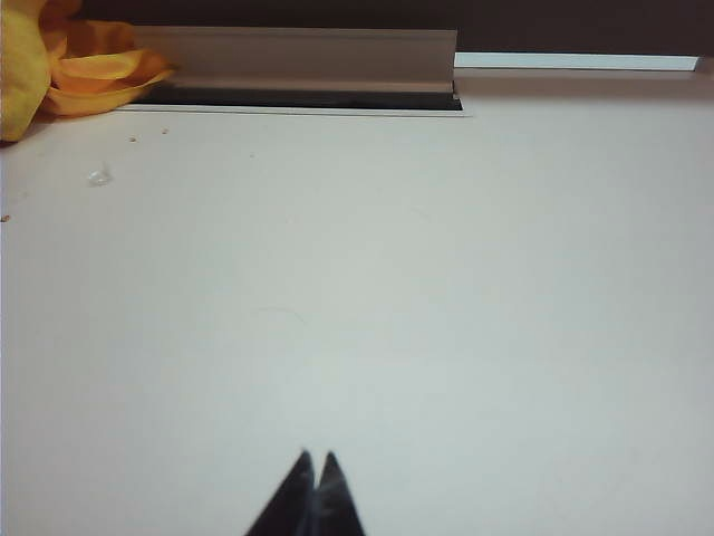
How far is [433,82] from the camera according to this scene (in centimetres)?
59.8

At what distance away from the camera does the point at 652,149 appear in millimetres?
460

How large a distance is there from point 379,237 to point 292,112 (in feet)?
0.795

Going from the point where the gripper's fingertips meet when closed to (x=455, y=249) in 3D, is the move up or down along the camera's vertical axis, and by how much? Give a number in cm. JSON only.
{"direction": "up", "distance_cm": 5.1}

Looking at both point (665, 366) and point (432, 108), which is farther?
point (432, 108)

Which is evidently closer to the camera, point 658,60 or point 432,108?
point 432,108

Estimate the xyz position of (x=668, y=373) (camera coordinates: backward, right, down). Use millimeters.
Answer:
(-259, 154, 53)

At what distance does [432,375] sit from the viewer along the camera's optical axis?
0.256m

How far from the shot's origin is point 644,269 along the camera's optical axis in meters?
0.325

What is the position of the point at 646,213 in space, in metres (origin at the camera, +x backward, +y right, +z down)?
(-0.376, 0.207, -0.041)

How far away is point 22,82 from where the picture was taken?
0.464 meters

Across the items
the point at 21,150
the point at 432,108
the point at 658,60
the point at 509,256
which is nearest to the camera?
the point at 509,256

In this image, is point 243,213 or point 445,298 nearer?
point 445,298

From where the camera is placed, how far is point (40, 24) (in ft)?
1.700

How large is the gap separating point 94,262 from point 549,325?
0.282 m

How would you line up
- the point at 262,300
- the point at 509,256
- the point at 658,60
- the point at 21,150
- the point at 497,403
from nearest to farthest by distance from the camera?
the point at 497,403 → the point at 262,300 → the point at 509,256 → the point at 21,150 → the point at 658,60

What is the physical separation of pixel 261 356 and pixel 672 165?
385 mm

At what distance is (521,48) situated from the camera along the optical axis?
0.603 metres

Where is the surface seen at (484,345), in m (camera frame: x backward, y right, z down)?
(-0.272, 0.064, 0.041)

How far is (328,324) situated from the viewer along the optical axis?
28.3cm

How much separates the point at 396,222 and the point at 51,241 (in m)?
0.235

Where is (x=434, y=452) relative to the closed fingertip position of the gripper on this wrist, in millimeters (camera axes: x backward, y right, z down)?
(-128, 39, 42)

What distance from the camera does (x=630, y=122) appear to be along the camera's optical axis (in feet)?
1.667

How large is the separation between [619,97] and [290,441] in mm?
530

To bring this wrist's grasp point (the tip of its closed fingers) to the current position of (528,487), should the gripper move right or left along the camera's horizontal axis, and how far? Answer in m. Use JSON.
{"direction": "right", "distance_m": 0.076}

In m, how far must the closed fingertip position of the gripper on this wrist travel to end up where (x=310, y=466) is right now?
0.131

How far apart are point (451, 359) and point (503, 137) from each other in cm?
28.7
